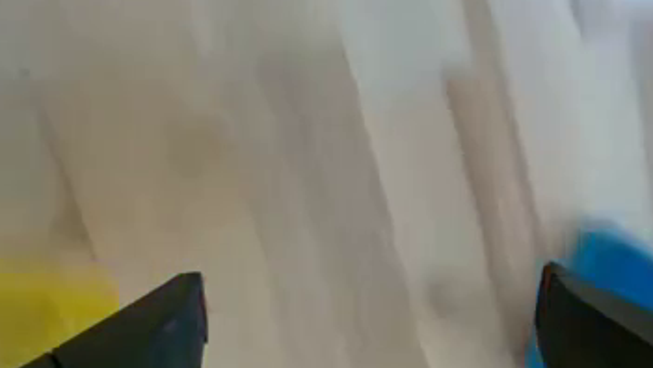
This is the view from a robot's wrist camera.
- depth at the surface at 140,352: 75 mm
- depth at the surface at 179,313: 88 mm
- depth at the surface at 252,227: 186 mm
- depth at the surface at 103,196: 170 mm
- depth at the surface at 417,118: 201 mm
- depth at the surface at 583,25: 220 mm
